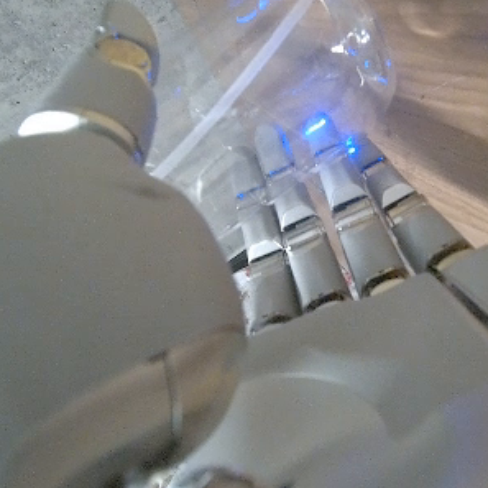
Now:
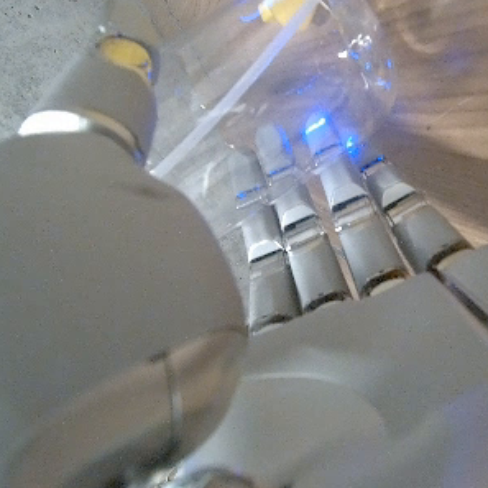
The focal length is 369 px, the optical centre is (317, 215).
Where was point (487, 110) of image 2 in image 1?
[478, 91]
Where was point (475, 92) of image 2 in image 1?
[469, 73]
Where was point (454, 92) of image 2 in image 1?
[449, 69]
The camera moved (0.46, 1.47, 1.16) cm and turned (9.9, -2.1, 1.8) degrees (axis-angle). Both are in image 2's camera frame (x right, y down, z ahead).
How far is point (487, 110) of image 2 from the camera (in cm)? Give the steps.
Match in image 1: (478, 91)
Lens distortion: small, but non-square pixels can throw off triangulation
Depth ≈ 14.0 cm
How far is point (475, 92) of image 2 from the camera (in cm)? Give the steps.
Match in image 1: (469, 73)
Lens distortion: small, but non-square pixels can throw off triangulation
Depth ≈ 14.0 cm
